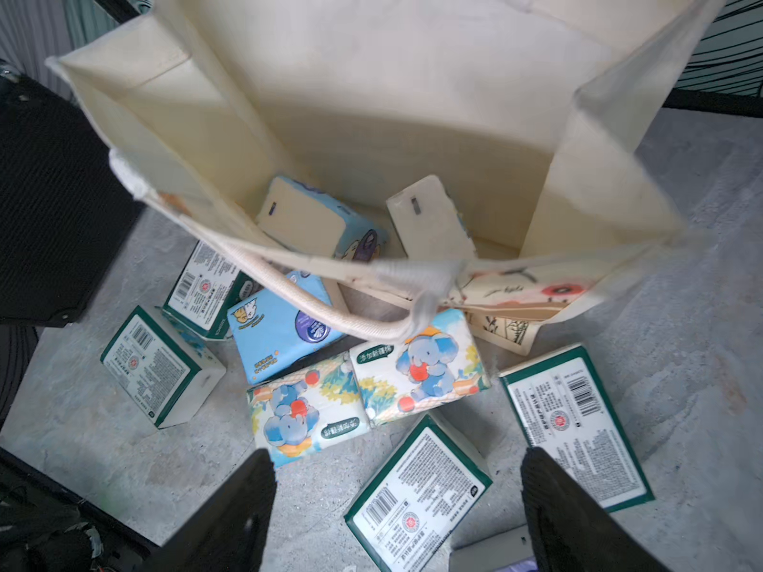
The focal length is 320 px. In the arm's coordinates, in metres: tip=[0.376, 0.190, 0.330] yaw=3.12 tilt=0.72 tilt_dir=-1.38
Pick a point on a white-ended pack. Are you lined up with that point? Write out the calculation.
White-ended pack: at (430, 222)
Going straight down, the gripper lands at: (437, 393)
Offset right in the image ~ 0.003 m
Offset up in the image ~ 0.136 m
Image right, in the arm's axes = (cos(yaw), sin(yaw)) = (cos(3.12), sin(3.12)) = (-1.000, 0.022)
Image up, in the arm's axes = (-sin(yaw), cos(yaw)) = (-0.022, -1.000)
Move = offset right * image right + offset up * image up = 0.003 * (-1.000, 0.022) + 0.136 * (-0.022, -1.000) = (-0.006, -0.136) m
New position = tip + move = (0.376, 0.190) + (-0.006, -0.136) = (0.370, 0.054) m
Distance to move = sqrt((-0.006)**2 + (-0.136)**2) = 0.136 m
Lined up (within 0.02 m)? 0.136 >= 0.02, so no
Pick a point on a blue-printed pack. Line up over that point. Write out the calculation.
Blue-printed pack: at (316, 217)
Going straight down, the gripper lands at: (437, 393)
Offset right in the image ~ -0.113 m
Offset up in the image ~ 0.162 m
Image right, in the arm's axes = (cos(yaw), sin(yaw)) = (cos(3.12), sin(3.12)) = (-1.000, 0.022)
Image up, in the arm's axes = (-sin(yaw), cos(yaw)) = (-0.022, -1.000)
Move = offset right * image right + offset up * image up = -0.113 * (-1.000, 0.022) + 0.162 * (-0.022, -1.000) = (0.109, -0.164) m
New position = tip + move = (0.376, 0.190) + (0.109, -0.164) = (0.485, 0.026) m
Distance to move = sqrt(0.109**2 + (-0.164)**2) = 0.197 m
Lined up before moving (within 0.02 m)? 0.197 >= 0.02, so no
